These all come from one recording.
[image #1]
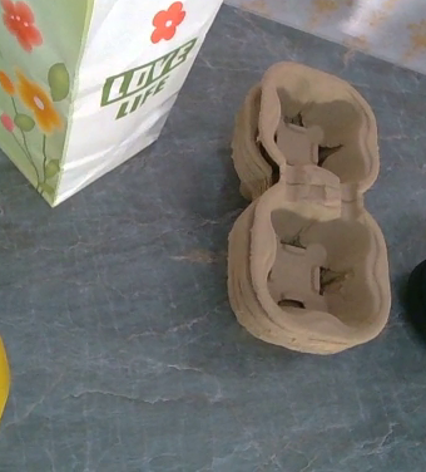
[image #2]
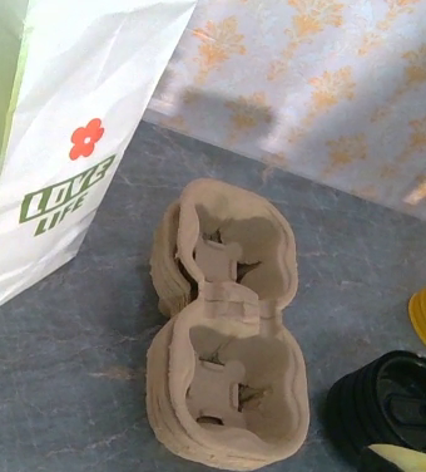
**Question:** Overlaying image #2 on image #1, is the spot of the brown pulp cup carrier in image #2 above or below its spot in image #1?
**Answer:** below

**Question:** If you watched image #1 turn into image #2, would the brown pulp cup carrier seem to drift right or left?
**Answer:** left

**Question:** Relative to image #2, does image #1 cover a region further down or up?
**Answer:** down

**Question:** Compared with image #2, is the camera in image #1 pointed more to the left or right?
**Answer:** left

